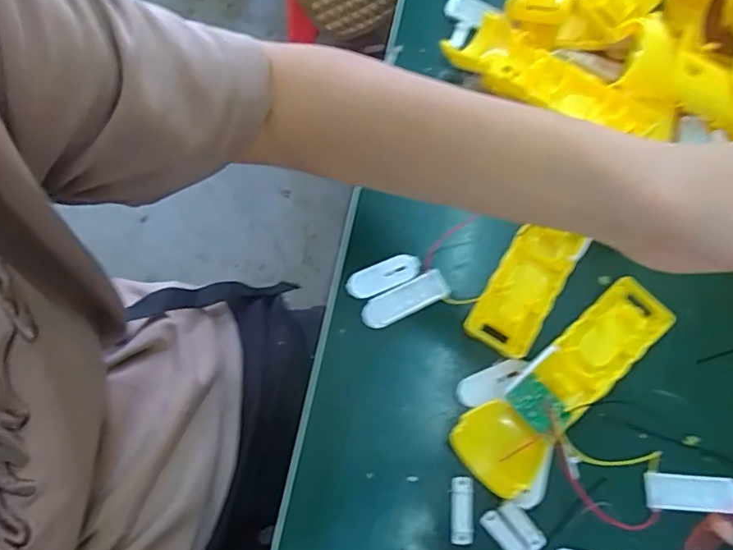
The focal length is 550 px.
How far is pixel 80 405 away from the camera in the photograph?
29.8 cm

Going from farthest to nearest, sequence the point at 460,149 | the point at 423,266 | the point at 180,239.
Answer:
the point at 180,239
the point at 423,266
the point at 460,149

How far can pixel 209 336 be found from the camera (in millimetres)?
470

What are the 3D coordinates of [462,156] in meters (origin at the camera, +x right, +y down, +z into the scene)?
(0.045, -0.055, 0.258)

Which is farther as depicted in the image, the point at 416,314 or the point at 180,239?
the point at 180,239

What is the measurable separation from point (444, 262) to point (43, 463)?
268 millimetres

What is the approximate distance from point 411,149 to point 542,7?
0.220 m

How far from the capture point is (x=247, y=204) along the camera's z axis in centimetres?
125.6

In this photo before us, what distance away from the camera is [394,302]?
1.243 feet

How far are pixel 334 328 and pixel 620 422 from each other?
0.196m

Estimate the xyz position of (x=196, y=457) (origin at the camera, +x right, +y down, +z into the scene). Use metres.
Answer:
(-0.126, 0.135, 0.414)

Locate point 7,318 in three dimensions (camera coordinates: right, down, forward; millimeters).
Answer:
(-149, 18, 234)

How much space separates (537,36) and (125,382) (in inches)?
15.74

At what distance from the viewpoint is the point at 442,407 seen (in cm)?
35.6

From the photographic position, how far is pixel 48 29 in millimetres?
220

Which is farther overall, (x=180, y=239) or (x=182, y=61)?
(x=180, y=239)

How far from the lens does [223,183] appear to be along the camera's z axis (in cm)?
127.1

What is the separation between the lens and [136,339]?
0.421 metres

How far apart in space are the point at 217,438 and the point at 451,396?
0.627ft

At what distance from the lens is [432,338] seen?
370mm

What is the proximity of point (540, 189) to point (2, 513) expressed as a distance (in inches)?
10.70

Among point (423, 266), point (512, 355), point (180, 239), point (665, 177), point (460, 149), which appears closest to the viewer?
point (665, 177)
